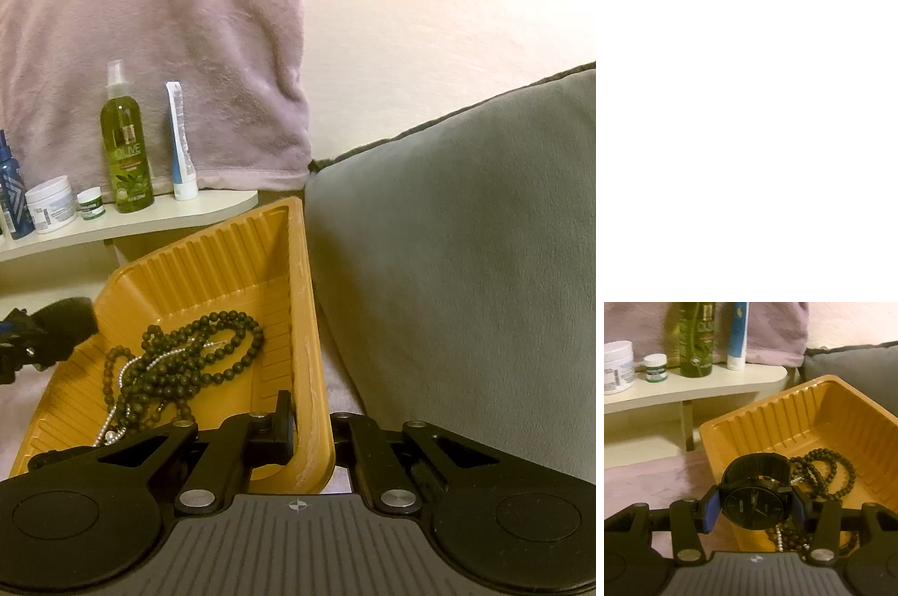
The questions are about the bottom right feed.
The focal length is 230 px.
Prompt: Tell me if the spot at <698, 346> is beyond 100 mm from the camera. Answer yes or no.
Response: Yes.

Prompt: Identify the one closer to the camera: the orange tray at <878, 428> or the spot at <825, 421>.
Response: orange tray at <878, 428>

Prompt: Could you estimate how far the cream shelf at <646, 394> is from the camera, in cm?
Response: 25

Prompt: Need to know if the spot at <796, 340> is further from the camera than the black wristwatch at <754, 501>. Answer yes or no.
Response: Yes.

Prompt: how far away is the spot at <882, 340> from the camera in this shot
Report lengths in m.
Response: 0.50

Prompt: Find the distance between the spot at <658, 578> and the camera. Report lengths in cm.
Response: 5

